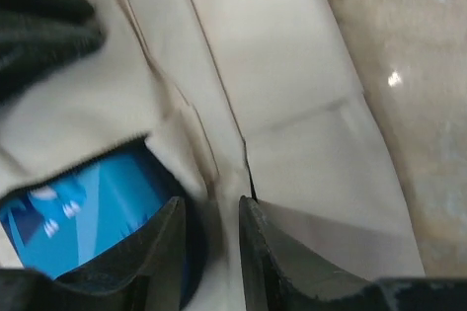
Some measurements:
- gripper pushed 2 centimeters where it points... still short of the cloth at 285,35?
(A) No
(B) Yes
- (B)
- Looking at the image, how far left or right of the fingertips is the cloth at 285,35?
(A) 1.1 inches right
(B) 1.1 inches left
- (A)
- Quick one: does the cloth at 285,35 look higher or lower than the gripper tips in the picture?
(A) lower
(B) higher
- (B)
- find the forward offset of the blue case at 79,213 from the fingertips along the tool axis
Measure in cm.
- 0.9 centimeters
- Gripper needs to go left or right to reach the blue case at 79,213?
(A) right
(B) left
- (B)
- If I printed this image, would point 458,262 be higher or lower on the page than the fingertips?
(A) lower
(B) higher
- (A)
